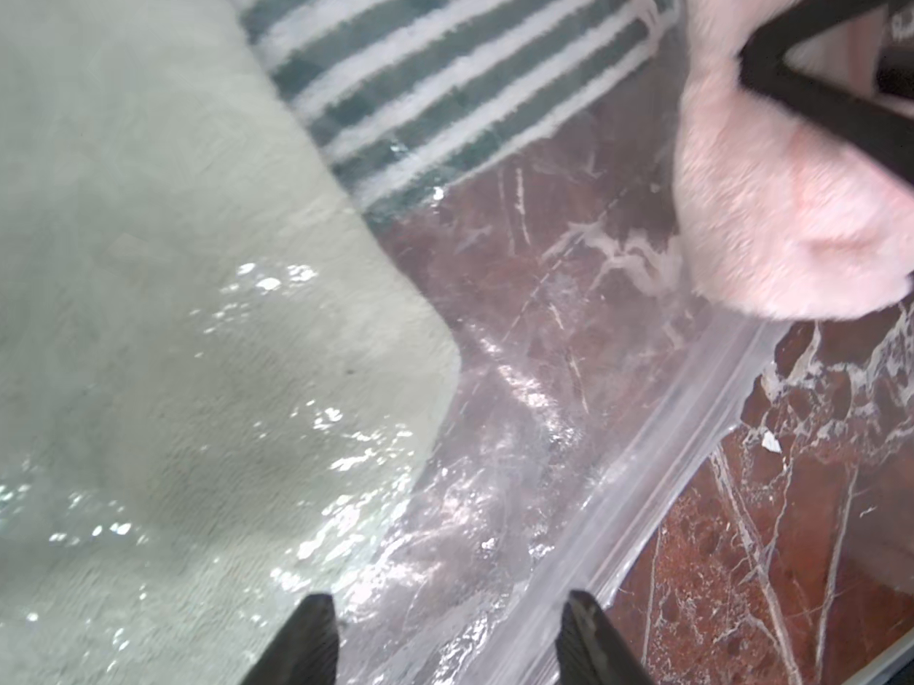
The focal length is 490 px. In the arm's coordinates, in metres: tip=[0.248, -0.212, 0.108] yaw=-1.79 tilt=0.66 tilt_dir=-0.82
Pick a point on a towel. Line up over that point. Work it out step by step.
Towel: at (103, 362)
Where the gripper would land: (366, 522)
Offset right in the image: about -0.069 m
Offset up in the image: about 0.047 m
Image right, in the arm's axes = (cos(yaw), sin(yaw)) = (cos(-1.79), sin(-1.79)) = (-0.217, -0.976)
Image up, in the arm's axes = (-sin(yaw), cos(yaw)) = (0.976, -0.217)
Move = offset right * image right + offset up * image up = -0.069 * (-0.217, -0.976) + 0.047 * (0.976, -0.217) = (0.061, 0.057) m
New position = tip + move = (0.248, -0.212) + (0.061, 0.057) = (0.309, -0.155) m
Distance to move = sqrt(0.061^2 + 0.057^2) = 0.083 m
Lined up before the move (within 0.02 m)? 0.083 >= 0.02, so no
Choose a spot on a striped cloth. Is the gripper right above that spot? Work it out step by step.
Striped cloth: at (433, 38)
Where the gripper would land: (366, 522)
Offset right in the image: about 0.017 m
Offset up in the image: about 0.144 m
Image right, in the arm's axes = (cos(yaw), sin(yaw)) = (cos(-1.79), sin(-1.79)) = (-0.217, -0.976)
Image up, in the arm's axes = (-sin(yaw), cos(yaw)) = (0.976, -0.217)
Move = offset right * image right + offset up * image up = 0.017 * (-0.217, -0.976) + 0.144 * (0.976, -0.217) = (0.137, -0.048) m
New position = tip + move = (0.248, -0.212) + (0.137, -0.048) = (0.385, -0.260) m
Distance to move = sqrt(0.137^2 + (-0.048)^2) = 0.145 m
Lined up (within 0.02 m)? 0.145 >= 0.02, so no
